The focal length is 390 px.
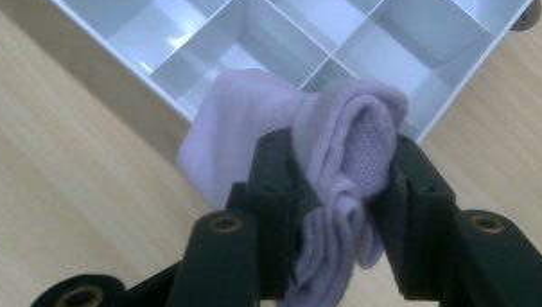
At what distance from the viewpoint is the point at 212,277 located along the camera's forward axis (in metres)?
0.058

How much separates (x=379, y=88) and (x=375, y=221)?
32mm

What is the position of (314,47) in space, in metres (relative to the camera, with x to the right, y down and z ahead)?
(0.025, -0.059, 0.214)

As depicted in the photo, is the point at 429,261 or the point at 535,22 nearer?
the point at 429,261

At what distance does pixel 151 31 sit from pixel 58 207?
4.91 inches

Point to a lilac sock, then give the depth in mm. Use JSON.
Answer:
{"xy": [323, 142], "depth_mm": 85}

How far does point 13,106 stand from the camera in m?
0.251

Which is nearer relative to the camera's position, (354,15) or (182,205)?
(182,205)

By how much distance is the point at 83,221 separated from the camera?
24.2 cm

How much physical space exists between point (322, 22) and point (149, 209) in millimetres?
170

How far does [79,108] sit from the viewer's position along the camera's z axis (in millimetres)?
253

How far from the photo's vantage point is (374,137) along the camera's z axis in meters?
0.088

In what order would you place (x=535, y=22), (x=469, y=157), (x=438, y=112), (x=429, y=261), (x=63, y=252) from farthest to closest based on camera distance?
1. (x=535, y=22)
2. (x=469, y=157)
3. (x=63, y=252)
4. (x=438, y=112)
5. (x=429, y=261)

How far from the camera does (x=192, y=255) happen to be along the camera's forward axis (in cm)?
6.3

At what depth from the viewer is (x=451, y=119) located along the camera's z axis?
267 mm

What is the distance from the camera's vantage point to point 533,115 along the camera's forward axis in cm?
27.1

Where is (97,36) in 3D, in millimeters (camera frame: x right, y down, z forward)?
(-78, -53, 179)

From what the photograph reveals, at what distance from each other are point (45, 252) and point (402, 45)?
0.266m

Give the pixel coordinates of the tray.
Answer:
[489,35]
